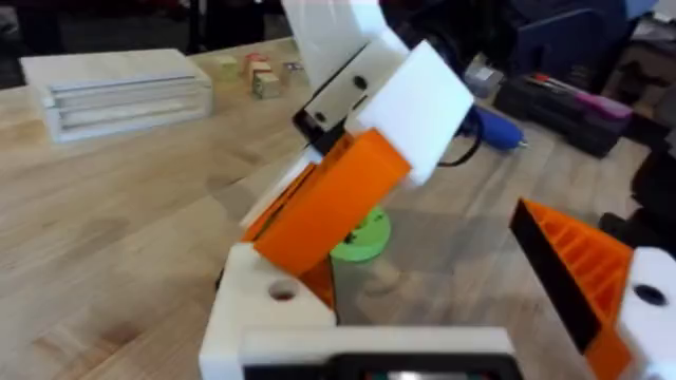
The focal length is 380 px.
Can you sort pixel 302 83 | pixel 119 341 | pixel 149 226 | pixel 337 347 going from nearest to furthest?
pixel 337 347 < pixel 119 341 < pixel 149 226 < pixel 302 83

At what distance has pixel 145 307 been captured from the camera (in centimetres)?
29.2

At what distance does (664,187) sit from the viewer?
38.5cm

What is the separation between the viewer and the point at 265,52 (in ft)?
2.54

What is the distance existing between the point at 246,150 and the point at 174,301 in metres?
0.23

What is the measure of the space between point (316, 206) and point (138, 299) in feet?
0.82

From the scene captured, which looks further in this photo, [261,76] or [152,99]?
[261,76]

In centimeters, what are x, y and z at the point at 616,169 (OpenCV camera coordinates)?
(49.9, -4.3, 68.1)

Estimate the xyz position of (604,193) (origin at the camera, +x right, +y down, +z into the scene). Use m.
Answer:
(0.421, 0.000, 0.599)

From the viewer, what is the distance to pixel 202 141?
47.9cm

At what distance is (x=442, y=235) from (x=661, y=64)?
1.68 meters

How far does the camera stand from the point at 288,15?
235 mm

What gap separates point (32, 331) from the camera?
0.857 feet

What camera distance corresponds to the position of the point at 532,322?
362 millimetres

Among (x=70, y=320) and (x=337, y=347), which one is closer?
(x=337, y=347)

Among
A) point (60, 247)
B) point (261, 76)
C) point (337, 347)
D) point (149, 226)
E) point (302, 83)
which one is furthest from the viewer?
point (302, 83)

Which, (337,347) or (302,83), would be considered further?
(302,83)

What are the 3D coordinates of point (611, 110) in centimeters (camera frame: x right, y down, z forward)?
(50.6, -15.3, 70.4)

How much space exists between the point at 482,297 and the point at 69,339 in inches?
13.47

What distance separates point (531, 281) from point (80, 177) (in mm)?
476

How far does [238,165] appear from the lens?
457 mm

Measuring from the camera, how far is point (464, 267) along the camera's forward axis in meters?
0.40

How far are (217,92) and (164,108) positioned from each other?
4.35 inches
